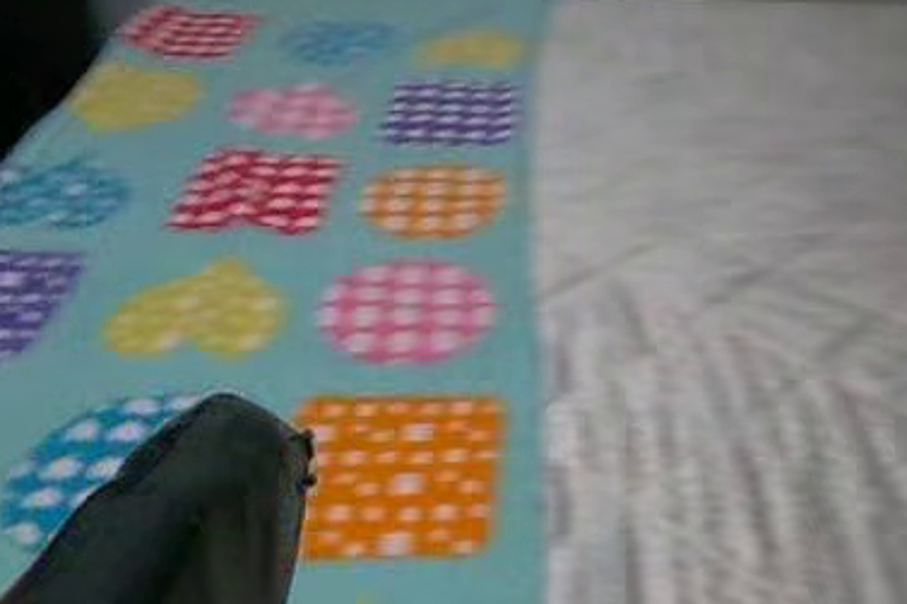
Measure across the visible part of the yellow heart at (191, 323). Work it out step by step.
Real size ≈ 12.1 cm
Edges: (115, 353), (275, 291)
Size in pixels = sqrt((275 - 115)^2 + (353 - 291)^2) = 172 px
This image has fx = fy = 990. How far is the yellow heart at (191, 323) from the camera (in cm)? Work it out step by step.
Depth = focal length * real size / size in pixels = 990 * 12.1 / 172 = 69.6 cm
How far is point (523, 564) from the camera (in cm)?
54.7
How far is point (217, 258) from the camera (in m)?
0.777
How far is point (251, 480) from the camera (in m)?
0.085
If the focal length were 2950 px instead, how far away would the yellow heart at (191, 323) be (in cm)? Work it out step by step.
Depth = focal length * real size / size in pixels = 2950 * 12.1 / 172 = 207.5 cm
